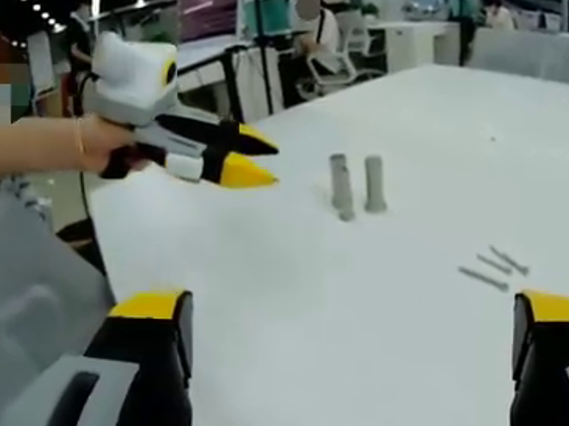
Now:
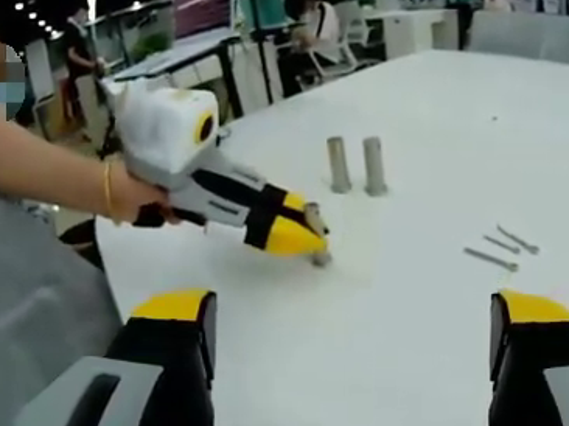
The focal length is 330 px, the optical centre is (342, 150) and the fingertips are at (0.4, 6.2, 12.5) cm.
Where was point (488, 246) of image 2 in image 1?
[482, 265]
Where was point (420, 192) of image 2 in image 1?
[418, 209]
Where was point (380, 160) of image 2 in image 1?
[380, 178]
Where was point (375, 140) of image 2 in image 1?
[377, 159]
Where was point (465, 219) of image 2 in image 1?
[460, 238]
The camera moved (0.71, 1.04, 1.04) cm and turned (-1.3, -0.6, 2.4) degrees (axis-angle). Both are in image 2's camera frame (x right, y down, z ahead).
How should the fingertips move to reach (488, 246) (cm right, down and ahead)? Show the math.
In image 1: (482, 265)
Lens distortion: too large to triangulate
Depth by eye ≈ 27.0 cm
Right of the camera ≈ 13.3 cm
Down from the camera ≈ 8.6 cm
From the fingertips = (right, down, depth) − fingertips = (13.3, 8.6, 27.0) − (0.4, 6.2, 12.5) = (12.9, 2.4, 14.5) cm
Between the fingers? no
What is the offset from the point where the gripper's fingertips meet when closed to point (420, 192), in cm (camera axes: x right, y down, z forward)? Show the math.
In image 1: (418, 209)
Lens distortion: small
Corrected for the turn = (418, 209) rotated by (1.3, 0.6, -2.4) degrees = (424, 198)
Disparity in y = 198 − 192 = 6 px, too small to triangulate
Depth by eye ≈ 36.6 cm
Right of the camera ≈ 8.9 cm
Down from the camera ≈ 4.7 cm
From the fingertips = (right, down, depth) − fingertips = (8.9, 4.7, 36.6) − (0.4, 6.2, 12.5) = (8.5, -1.5, 24.1) cm
Between the fingers? no
